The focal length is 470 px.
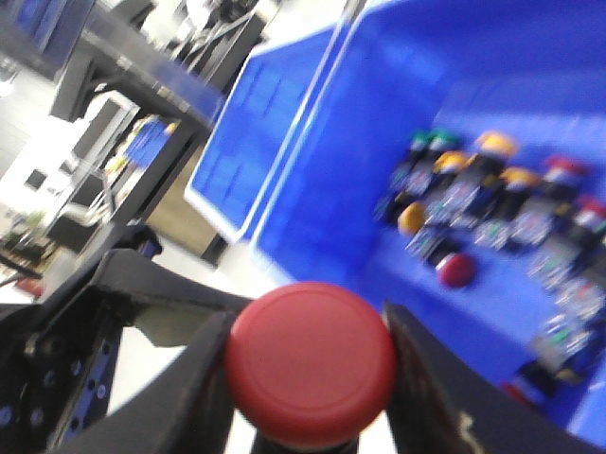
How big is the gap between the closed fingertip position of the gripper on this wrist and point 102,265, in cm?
12.0

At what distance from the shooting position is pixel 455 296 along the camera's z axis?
0.482 metres

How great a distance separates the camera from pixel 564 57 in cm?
44.5

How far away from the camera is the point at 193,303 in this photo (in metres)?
0.176

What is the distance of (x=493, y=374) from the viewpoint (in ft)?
1.360

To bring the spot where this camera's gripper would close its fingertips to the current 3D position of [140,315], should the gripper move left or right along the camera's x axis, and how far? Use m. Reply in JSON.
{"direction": "left", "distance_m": 0.067}

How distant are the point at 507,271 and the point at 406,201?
0.160m

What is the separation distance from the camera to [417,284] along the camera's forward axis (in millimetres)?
533

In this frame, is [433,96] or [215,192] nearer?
[433,96]

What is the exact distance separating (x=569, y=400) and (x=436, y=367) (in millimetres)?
335

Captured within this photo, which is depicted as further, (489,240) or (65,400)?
(489,240)

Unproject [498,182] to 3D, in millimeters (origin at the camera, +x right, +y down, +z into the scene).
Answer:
(189, -33, 447)

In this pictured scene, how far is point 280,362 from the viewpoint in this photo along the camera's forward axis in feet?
0.325

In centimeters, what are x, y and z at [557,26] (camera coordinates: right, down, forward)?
(22.2, -16.4, 40.6)

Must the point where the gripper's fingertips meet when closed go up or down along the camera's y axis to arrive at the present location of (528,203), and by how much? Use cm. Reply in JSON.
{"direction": "up", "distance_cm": 4.3}

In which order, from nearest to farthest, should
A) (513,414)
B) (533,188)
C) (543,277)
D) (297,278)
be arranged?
(513,414) → (543,277) → (533,188) → (297,278)

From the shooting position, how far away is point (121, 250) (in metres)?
0.208

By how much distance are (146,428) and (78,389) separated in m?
0.140

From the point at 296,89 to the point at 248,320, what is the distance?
0.945 m

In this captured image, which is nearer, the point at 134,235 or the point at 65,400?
the point at 65,400

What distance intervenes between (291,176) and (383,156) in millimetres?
131

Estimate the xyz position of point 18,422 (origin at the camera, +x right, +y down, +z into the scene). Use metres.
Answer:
(-0.099, 0.073, 0.166)

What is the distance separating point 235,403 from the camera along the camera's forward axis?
9.8 cm

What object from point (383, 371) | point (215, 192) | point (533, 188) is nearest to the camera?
point (383, 371)

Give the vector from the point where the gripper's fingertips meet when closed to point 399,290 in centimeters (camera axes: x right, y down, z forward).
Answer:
(11.4, 5.6, 43.6)

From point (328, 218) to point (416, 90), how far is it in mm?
201

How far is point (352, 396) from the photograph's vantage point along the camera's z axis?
0.095 m
